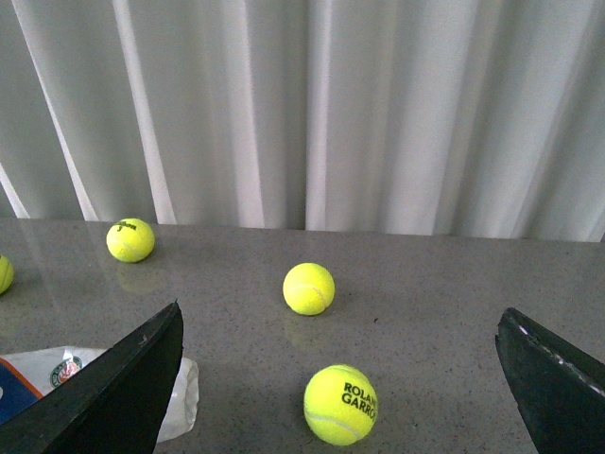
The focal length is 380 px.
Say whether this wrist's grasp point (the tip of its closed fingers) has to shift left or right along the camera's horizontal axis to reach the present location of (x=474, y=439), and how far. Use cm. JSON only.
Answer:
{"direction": "right", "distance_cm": 15.5}

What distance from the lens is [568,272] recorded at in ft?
1.945

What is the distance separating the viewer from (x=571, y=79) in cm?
54.3

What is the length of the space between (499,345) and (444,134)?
0.552 meters

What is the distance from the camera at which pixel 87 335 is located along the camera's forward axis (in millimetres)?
469

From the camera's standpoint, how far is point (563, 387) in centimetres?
7.7

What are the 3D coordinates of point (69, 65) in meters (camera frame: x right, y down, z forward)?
(-0.364, -0.258, 0.581)

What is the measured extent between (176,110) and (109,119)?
13.3 centimetres

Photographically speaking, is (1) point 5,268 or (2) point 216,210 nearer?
(1) point 5,268

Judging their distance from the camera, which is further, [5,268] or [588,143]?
[588,143]

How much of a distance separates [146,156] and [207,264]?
8.66 inches

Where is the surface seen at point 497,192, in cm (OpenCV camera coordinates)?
(34.4, -6.9, 66.1)

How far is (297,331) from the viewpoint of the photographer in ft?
1.564

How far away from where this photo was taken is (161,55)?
56.7 centimetres

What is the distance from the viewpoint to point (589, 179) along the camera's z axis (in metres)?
0.629

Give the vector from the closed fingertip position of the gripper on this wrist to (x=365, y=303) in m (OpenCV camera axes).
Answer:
(0.079, 0.078, 0.426)

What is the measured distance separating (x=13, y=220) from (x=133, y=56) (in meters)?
0.434

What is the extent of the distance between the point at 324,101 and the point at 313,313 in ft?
1.029

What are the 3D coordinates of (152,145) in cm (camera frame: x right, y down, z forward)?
(-25.3, -14.5, 63.0)

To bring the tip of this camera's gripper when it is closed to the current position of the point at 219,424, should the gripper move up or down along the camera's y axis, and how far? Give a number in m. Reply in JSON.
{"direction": "down", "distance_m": 0.166}

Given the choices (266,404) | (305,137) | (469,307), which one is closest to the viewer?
(266,404)

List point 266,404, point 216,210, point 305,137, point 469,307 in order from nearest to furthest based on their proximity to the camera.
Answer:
1. point 266,404
2. point 469,307
3. point 305,137
4. point 216,210

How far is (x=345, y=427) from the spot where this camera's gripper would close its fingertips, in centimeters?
25.9

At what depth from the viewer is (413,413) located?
0.378 metres

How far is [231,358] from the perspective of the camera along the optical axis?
0.436 metres

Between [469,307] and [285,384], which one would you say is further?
[469,307]

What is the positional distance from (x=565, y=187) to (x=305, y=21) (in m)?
0.527
